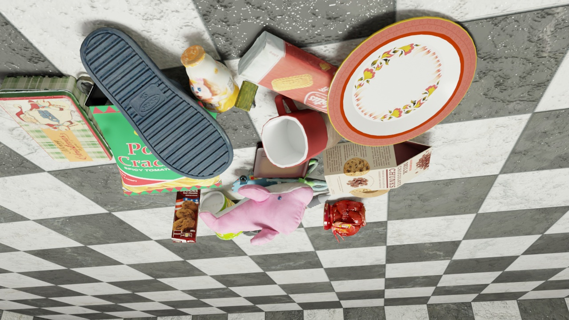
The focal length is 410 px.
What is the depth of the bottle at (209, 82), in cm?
59.7
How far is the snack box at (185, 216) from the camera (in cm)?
93.4
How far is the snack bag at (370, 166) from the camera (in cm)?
82.6
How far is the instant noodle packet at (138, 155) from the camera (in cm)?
74.4
